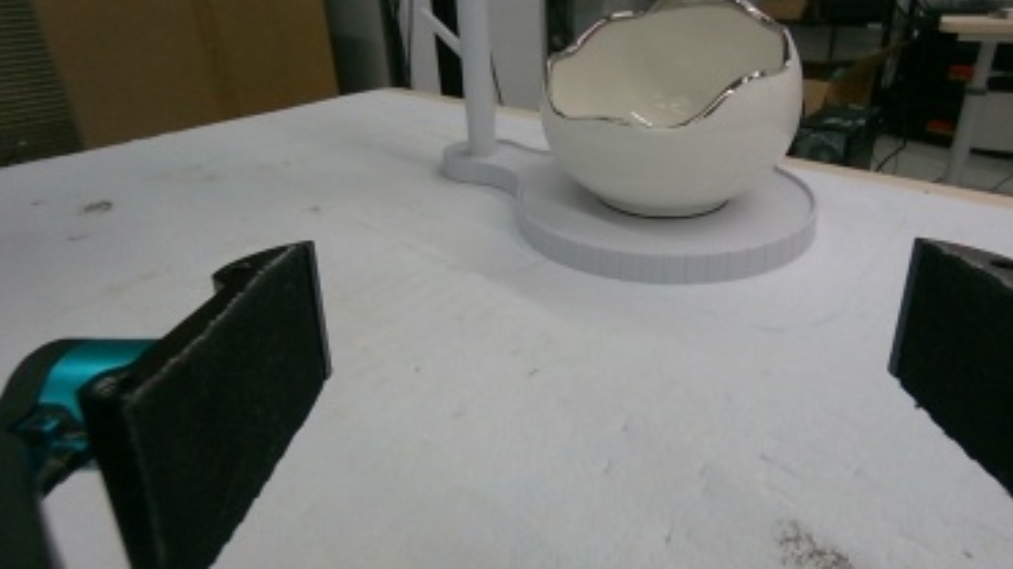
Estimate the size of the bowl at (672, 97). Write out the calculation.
True span ≈ 12.1 cm
Opposite edges: (556, 155), (797, 58)
Span in pixels = √((797 - 556)² + (155 - 58)²) = 260 px
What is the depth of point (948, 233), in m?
0.305
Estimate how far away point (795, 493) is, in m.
0.166
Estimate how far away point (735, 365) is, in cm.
21.9
